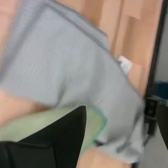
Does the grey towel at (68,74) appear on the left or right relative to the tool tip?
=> left
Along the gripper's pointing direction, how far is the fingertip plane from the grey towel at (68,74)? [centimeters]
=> 18.2
